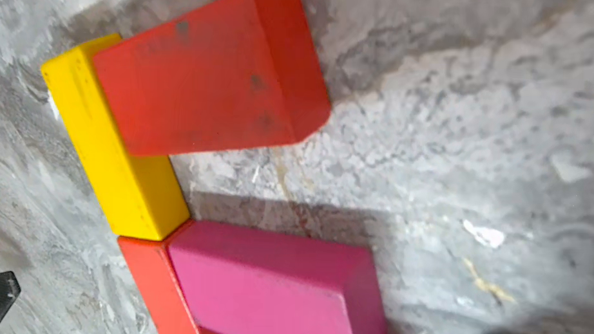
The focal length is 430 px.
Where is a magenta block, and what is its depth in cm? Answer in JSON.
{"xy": [284, 292], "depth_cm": 10.6}
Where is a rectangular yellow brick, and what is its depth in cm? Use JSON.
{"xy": [138, 192], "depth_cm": 13.3}
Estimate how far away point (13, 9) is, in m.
0.164
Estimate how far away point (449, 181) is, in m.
0.085
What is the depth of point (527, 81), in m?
0.070
